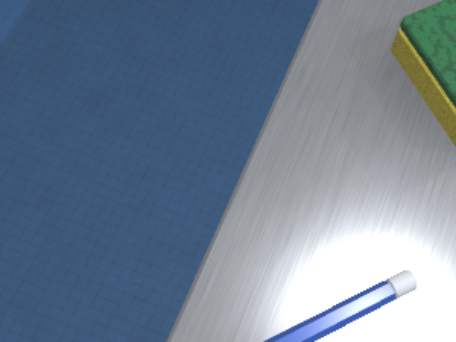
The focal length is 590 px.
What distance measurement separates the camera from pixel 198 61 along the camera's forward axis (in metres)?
1.10

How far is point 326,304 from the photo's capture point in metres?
0.26

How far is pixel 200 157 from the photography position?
3.375ft

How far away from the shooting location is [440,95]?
0.930 ft
